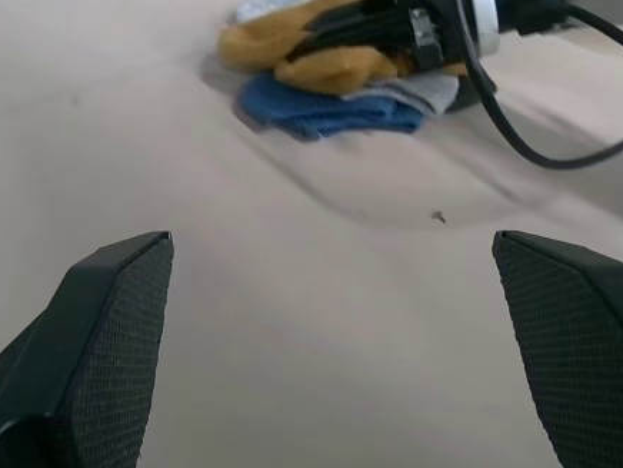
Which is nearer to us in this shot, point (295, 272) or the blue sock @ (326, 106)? point (295, 272)
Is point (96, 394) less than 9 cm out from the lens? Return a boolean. true
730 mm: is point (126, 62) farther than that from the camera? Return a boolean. false
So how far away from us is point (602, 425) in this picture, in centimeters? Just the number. 7.2
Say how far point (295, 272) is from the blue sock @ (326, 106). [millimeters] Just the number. 113
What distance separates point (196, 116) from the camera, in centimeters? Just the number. 31.0
